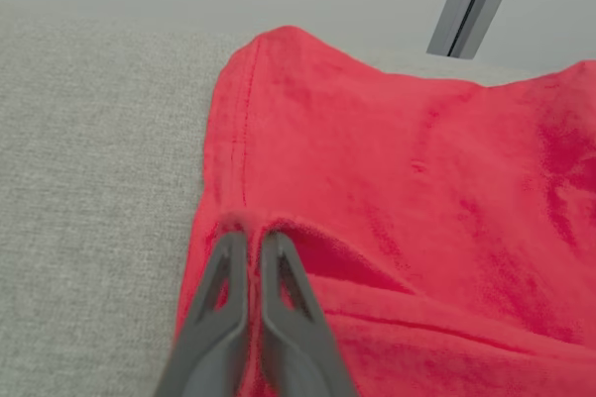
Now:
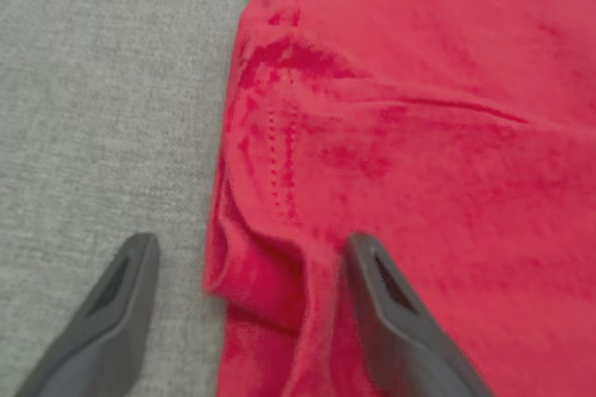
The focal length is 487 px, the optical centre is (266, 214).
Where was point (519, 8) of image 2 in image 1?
[445, 178]
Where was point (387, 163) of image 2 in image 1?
hidden
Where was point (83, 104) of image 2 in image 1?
[46, 312]
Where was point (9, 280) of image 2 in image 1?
out of view
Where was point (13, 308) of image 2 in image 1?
out of view
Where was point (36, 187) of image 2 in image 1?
out of view
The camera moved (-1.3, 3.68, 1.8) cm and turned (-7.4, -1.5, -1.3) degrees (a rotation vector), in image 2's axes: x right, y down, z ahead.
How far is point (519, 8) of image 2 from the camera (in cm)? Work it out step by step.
In image 1: (445, 178)
Lens distortion: small
Corrected for the turn = (445, 178) rotated by (7.4, 1.5, 1.3) degrees = (464, 117)
Parallax in y = 117 − 8 = 109 px
Pixels from centre = 117 − 214 = -97 px
Depth = (focal length × move down − pixels from centre × move ahead) / parallax = (487 × 3.68 − (-97) × 1.8) / 109 = (1792.16 − (-174.6)) / 109 = 1966.76 / 109 = 18.0 cm
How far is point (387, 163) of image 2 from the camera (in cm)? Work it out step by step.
In image 1: hidden, so can't triangulate
Depth by eye ≈ 11.9 cm
